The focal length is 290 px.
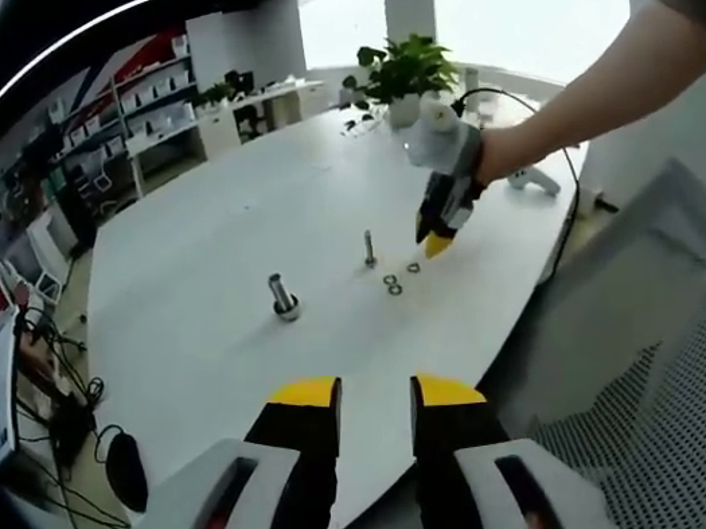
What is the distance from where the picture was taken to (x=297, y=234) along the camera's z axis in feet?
1.689

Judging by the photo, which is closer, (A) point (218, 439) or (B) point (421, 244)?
(A) point (218, 439)

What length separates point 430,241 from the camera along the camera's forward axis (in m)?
0.357

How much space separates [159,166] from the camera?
13.032ft

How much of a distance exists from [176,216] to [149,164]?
184.76 inches

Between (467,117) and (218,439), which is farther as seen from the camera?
(467,117)

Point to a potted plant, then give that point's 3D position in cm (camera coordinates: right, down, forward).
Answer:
[404, 72], at (16.5, -65.4, 80.1)

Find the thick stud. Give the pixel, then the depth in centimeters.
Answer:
(283,296), 35.0 centimeters

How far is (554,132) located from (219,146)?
316.1cm

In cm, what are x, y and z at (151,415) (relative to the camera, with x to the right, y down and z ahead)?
(-27.3, 20.3, 27.1)

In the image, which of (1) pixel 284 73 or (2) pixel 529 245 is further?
(1) pixel 284 73

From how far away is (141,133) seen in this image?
2.034 m

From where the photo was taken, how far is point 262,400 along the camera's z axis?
28.8 centimetres

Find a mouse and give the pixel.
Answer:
(125, 469)

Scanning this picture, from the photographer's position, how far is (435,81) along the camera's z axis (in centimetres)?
83.2

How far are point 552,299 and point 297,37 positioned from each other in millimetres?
4938

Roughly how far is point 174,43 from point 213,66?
1003mm

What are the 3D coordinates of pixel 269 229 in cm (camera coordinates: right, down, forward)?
(-16.5, -6.8, 54.4)

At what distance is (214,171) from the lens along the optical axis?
0.897m

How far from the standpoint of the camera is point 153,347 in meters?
0.356

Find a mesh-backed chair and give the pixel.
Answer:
(674, 368)

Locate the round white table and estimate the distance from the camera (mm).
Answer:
(215, 260), 494 mm
